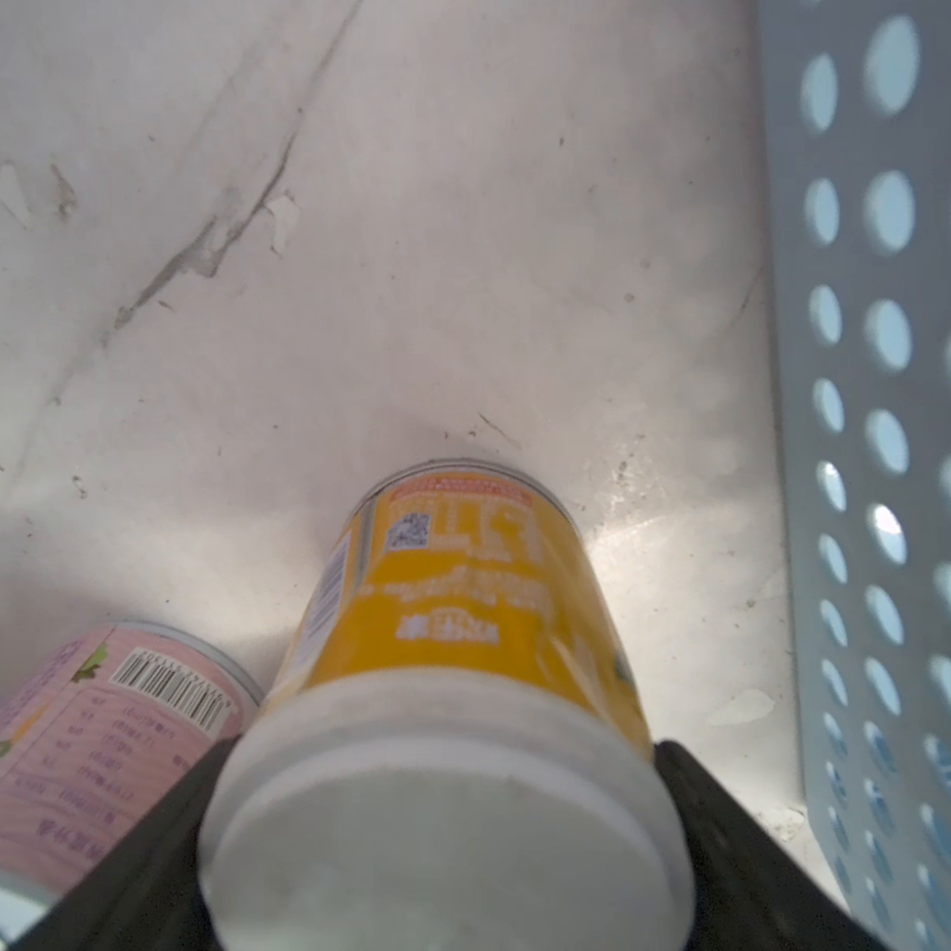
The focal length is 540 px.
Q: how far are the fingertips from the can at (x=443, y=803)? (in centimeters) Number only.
3.9
